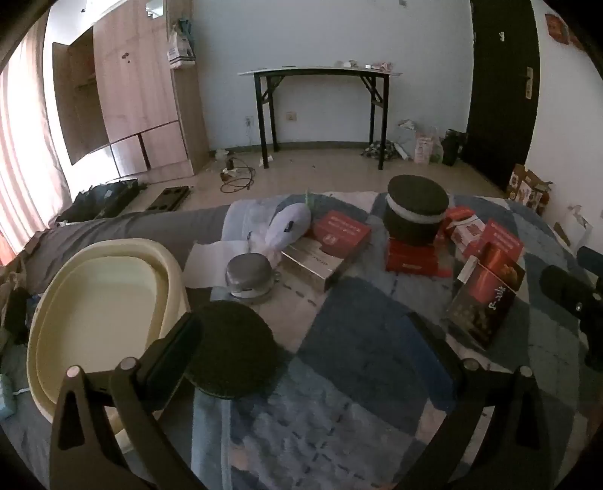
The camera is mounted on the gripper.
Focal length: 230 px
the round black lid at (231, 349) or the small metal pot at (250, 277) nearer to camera The round black lid.
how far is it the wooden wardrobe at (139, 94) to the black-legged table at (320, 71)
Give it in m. ~1.279 m.
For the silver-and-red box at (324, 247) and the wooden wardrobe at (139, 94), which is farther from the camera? The wooden wardrobe.
